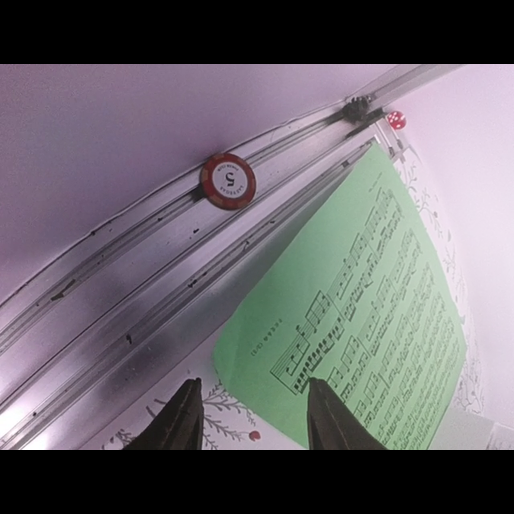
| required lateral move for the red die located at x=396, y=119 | right |
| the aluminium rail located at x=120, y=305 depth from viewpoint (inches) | 5 |
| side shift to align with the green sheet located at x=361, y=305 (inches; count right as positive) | 3 |
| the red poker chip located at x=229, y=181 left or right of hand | left |
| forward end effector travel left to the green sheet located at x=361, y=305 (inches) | 3 |
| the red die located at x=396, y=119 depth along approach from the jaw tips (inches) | 9 |
